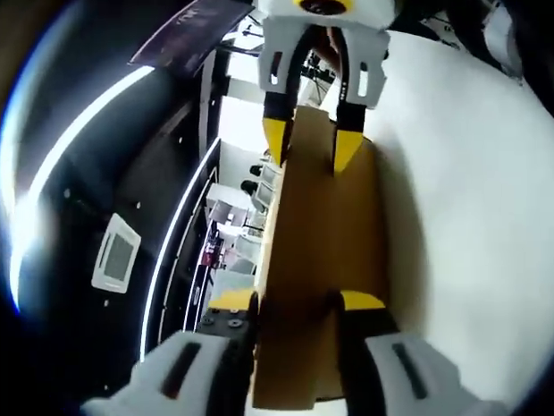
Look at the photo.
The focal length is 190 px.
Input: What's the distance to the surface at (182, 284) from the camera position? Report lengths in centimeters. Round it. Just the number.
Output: 480
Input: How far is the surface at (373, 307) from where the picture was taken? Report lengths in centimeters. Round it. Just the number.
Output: 8
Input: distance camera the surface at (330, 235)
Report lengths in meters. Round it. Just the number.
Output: 0.15
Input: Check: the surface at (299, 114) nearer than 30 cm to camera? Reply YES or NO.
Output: YES
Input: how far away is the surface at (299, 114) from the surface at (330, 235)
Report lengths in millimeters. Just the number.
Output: 140
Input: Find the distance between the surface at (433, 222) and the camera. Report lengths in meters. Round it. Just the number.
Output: 0.11
